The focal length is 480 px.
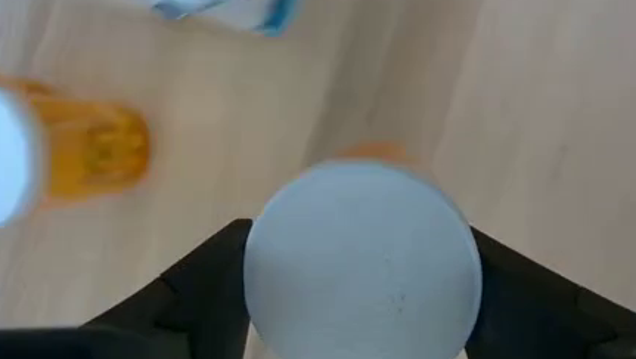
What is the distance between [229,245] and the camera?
0.092 meters

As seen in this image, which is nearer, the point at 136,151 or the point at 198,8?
the point at 198,8

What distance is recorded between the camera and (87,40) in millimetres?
205

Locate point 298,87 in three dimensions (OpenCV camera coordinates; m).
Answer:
(-0.007, -0.035, 0.183)

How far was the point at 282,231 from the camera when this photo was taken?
0.289 feet

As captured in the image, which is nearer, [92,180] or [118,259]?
[92,180]

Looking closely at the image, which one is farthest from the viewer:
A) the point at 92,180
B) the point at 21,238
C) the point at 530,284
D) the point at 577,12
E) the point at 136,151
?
the point at 577,12

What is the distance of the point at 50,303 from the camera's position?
22.8cm

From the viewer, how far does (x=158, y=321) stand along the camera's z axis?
0.063 meters

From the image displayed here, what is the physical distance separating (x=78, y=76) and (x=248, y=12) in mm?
100

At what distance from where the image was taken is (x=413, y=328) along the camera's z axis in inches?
3.47

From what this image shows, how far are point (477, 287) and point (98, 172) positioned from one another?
0.144 metres

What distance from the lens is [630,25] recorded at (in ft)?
0.906

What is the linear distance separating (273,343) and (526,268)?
4.8 cm

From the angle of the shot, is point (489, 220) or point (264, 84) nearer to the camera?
point (264, 84)

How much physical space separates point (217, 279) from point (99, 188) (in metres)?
0.127

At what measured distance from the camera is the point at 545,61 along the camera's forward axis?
0.954ft

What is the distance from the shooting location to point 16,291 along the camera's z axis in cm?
23.3

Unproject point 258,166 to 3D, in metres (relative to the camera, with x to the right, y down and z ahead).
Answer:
(-0.024, -0.005, 0.192)

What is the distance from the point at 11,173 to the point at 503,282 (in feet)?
0.467

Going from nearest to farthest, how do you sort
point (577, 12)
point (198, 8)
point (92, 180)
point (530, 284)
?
point (530, 284)
point (198, 8)
point (92, 180)
point (577, 12)

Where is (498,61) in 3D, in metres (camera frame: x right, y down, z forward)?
(0.113, -0.074, 0.298)
